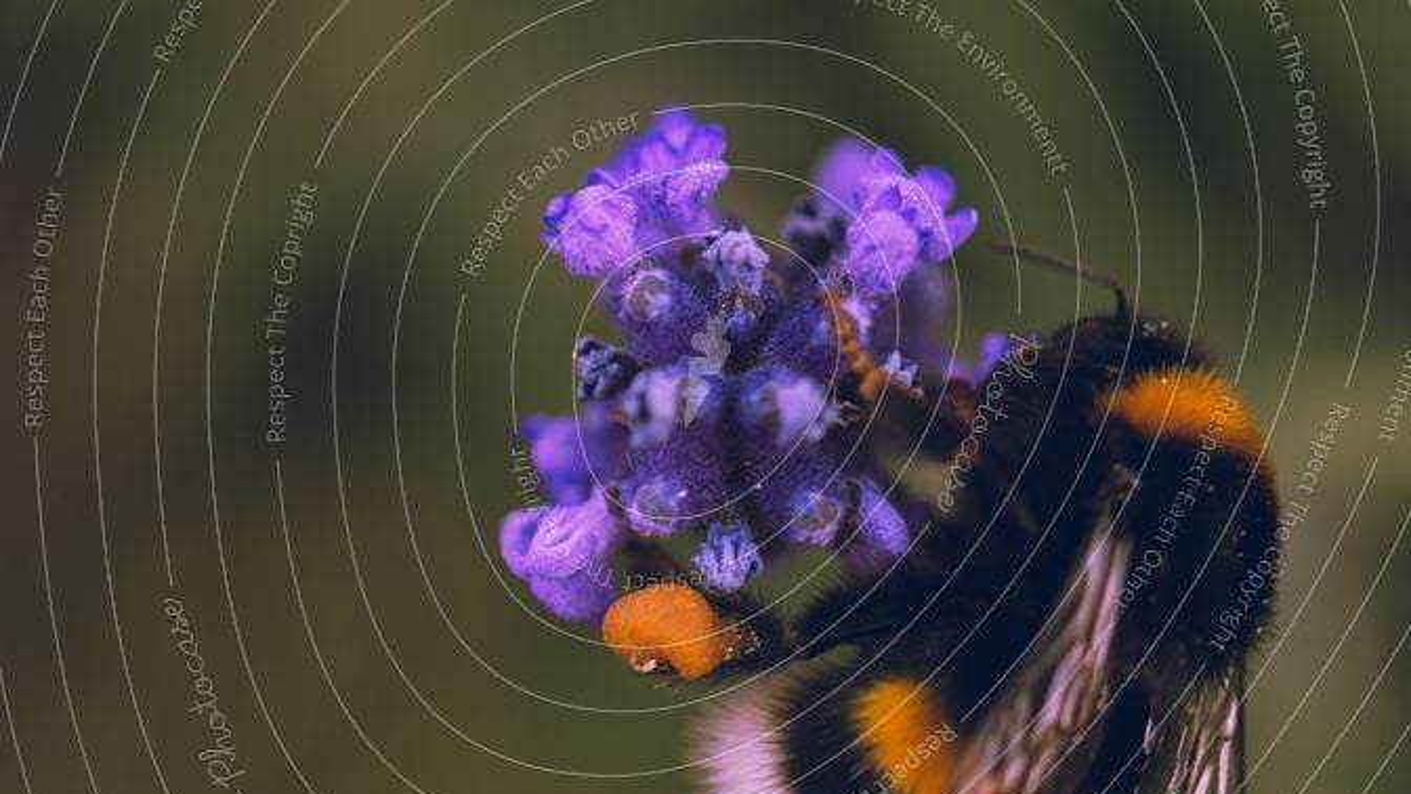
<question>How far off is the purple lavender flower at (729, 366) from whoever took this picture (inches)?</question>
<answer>Roughly 2.7 in.</answer>
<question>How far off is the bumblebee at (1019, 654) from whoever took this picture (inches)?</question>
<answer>Roughly 2.6 in.</answer>
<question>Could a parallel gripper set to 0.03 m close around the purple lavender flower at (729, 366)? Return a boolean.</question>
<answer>true</answer>
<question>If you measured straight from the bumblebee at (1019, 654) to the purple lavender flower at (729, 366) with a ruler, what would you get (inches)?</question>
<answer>Roughly 0.4 in.</answer>
